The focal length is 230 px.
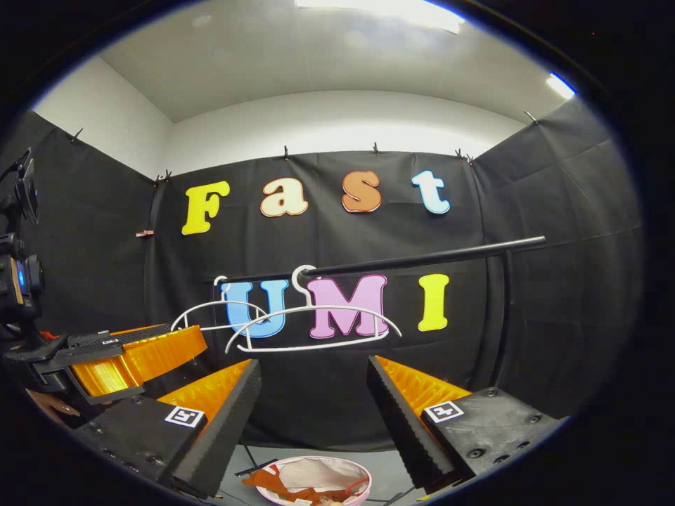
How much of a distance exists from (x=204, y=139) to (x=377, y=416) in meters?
2.544

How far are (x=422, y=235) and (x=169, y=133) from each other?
233.8cm

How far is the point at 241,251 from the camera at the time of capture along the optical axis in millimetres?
937

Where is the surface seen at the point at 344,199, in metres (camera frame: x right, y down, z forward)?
(0.036, -0.283, 1.031)

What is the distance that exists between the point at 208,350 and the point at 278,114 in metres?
2.062

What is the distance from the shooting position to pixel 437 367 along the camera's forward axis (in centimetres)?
86.1

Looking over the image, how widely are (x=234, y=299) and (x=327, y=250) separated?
0.477m

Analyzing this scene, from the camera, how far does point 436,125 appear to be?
1.598 meters

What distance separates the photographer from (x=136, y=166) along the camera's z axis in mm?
1042

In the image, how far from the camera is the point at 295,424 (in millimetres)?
755

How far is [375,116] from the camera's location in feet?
5.203

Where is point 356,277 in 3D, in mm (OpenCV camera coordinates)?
(80, 115, 939)

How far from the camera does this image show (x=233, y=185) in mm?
1004

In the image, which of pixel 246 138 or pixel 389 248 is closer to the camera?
pixel 389 248

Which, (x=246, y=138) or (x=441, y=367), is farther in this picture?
(x=246, y=138)

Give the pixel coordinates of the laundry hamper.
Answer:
[315, 479]

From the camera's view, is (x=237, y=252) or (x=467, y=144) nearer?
(x=237, y=252)

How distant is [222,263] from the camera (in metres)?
0.916
